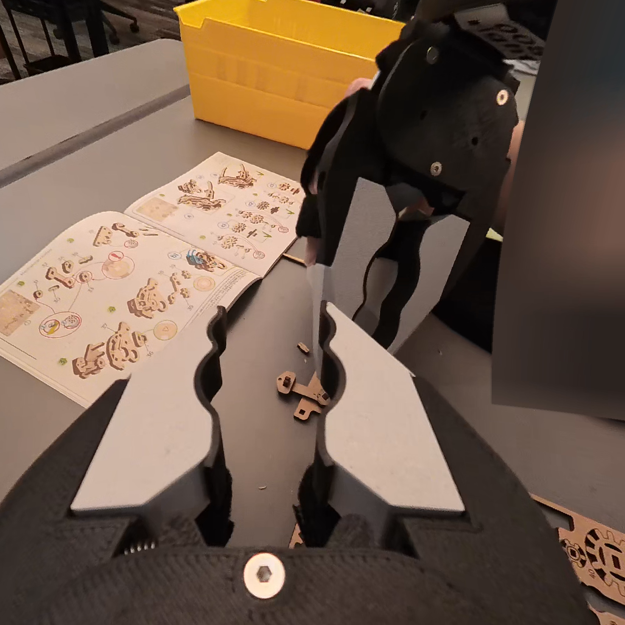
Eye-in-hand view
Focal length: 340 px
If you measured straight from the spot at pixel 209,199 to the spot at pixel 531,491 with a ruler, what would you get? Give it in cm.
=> 33.5 cm
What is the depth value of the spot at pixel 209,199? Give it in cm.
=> 33.1 cm
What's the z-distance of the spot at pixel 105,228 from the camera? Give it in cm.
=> 25.2 cm
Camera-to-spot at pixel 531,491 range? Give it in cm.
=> 20.6 cm
